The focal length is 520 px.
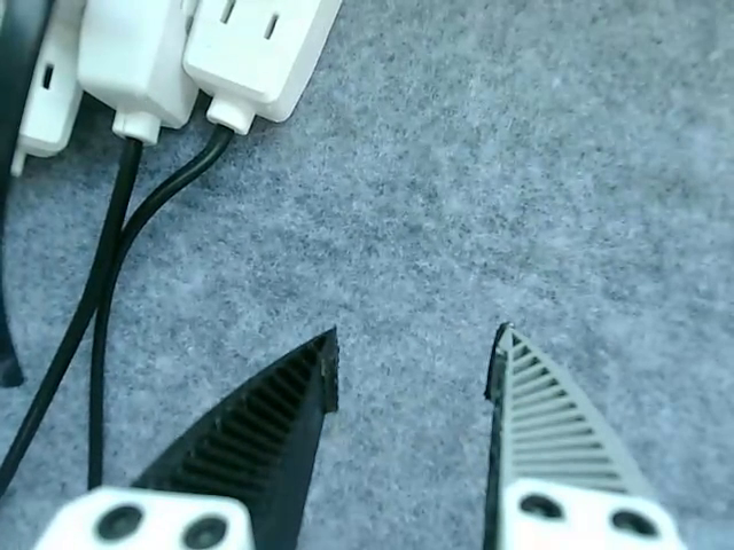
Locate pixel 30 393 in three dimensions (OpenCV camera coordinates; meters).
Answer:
(-0.095, 0.034, 0.148)

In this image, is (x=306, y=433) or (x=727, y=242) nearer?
(x=306, y=433)

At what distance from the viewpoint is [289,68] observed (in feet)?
0.430

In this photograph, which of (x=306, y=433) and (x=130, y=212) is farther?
(x=130, y=212)

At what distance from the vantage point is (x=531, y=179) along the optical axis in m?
0.145

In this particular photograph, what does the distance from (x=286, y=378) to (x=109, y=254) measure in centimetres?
6.4

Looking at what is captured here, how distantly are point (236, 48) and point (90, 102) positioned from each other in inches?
2.12

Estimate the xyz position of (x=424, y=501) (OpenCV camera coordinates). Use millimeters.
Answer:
(16, 61, 140)

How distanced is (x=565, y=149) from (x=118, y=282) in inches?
5.20

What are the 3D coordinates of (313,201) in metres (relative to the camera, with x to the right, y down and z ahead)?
(-0.015, -0.021, 0.148)

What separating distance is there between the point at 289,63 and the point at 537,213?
77 millimetres

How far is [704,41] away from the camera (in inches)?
5.74

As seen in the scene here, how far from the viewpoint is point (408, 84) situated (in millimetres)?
149

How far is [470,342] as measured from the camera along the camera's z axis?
14.2cm

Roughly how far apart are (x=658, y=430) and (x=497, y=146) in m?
0.088

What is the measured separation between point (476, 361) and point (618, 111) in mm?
80

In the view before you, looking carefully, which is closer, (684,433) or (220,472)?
(220,472)

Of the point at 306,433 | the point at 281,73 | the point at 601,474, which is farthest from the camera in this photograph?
the point at 281,73

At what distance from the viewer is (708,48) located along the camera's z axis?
0.146 m

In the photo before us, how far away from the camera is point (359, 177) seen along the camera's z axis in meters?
0.147

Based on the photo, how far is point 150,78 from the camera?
124 millimetres

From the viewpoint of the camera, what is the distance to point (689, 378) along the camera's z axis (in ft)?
0.456

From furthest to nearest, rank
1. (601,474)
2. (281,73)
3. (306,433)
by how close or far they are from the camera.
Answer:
1. (281,73)
2. (306,433)
3. (601,474)
